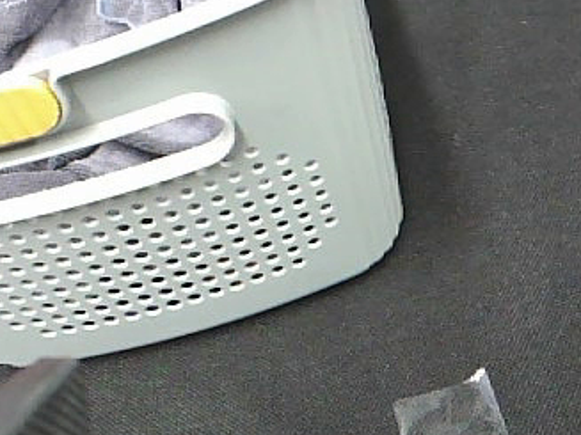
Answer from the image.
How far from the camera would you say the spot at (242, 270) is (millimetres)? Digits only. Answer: 402
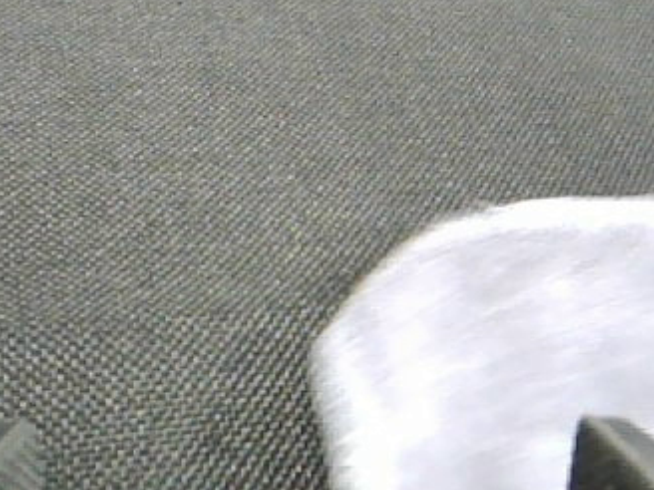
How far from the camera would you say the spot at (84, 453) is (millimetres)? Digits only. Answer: 159
